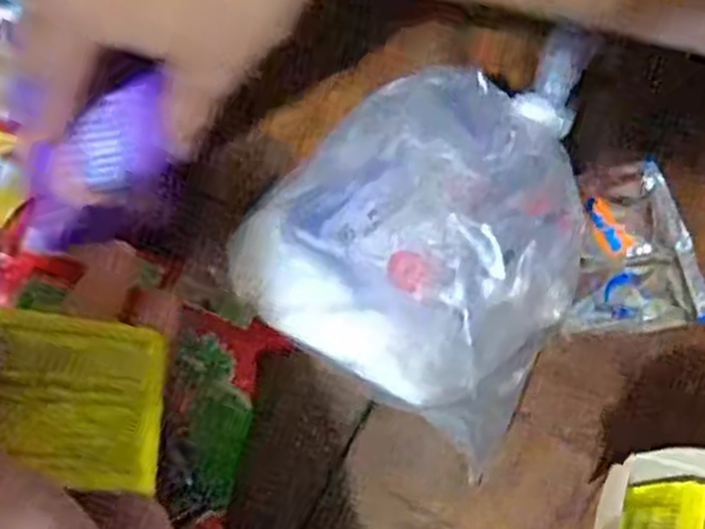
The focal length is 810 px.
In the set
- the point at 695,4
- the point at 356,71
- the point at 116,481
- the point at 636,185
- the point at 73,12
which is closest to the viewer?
the point at 116,481

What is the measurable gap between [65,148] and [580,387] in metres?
0.223

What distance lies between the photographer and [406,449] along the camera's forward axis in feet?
0.996

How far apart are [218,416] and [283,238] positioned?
6.9 cm

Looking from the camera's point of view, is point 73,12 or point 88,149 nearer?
point 73,12

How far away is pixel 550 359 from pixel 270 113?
0.167 m

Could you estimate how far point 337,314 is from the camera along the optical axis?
29.1cm

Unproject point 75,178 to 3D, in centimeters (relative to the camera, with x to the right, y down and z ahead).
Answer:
(-10.6, -3.2, 34.1)

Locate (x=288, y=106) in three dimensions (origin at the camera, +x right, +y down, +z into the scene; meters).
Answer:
(-0.026, -0.068, 0.372)

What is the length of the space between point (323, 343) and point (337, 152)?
7.1cm

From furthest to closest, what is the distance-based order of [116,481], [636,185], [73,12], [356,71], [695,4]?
[356,71]
[636,185]
[73,12]
[695,4]
[116,481]

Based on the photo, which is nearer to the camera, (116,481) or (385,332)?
(116,481)

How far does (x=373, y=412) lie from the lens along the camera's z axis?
1.017ft

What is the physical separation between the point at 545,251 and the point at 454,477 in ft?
0.299

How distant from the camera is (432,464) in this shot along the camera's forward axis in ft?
0.984

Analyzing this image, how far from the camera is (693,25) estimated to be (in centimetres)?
26.6

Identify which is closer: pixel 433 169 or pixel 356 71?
pixel 433 169

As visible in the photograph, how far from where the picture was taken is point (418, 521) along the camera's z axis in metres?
0.294

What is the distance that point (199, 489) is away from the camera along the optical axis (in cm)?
29.3

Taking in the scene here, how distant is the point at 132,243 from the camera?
0.330 m

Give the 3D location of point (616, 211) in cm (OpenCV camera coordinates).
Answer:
(10.7, -2.2, 32.1)

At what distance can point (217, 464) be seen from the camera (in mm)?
299

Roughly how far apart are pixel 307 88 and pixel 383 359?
0.139m
